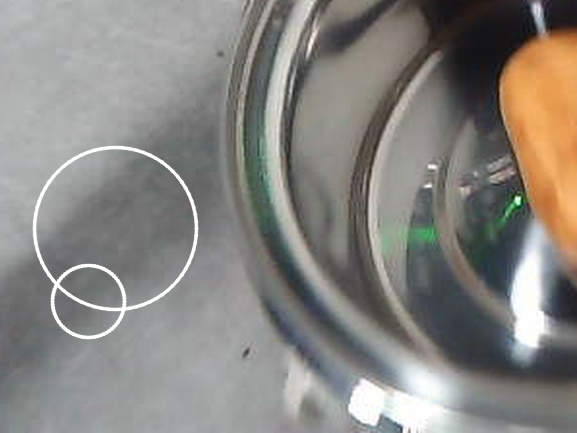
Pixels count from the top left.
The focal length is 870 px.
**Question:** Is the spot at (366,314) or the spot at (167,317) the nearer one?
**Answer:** The spot at (366,314).

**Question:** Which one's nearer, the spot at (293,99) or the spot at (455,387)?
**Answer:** The spot at (455,387).

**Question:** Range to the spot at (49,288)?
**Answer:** 19.4 inches.

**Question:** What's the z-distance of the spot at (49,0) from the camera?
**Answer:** 23.1 inches.

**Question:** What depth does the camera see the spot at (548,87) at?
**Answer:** 12.0 inches.

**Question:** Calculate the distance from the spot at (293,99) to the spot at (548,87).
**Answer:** 3.6 inches.

